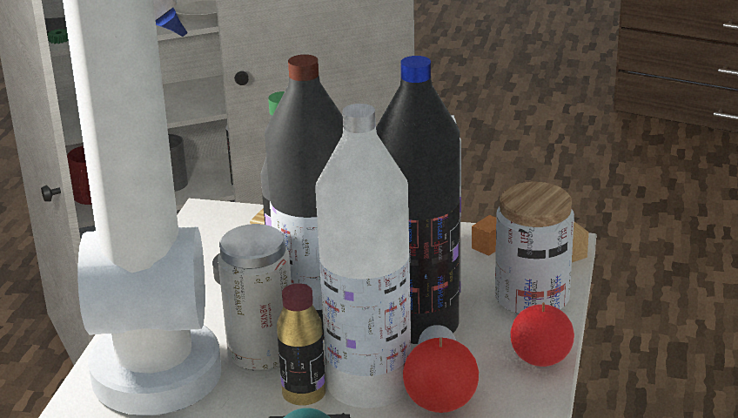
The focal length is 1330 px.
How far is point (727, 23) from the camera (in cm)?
309.8
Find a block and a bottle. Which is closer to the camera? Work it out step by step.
Block: pixel (485, 235), depth ≈ 156.9 cm
Bottle: pixel (300, 347), depth ≈ 130.8 cm
Comparison: 130.8 < 156.9
Closer to the camera: bottle
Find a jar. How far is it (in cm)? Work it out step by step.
Position in the image: (253, 293)
Endpoints: (250, 224), (265, 369)
Size in the image = √((265 − 250)² + (369 − 224)²) = 146 px
Actual size ≈ 15.4 cm
Distance from the camera = focal length × actual size ÷ size in the image = 1330 × 15.4 ÷ 146 = 140.3 cm
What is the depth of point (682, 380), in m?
2.417
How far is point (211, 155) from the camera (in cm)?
282.5
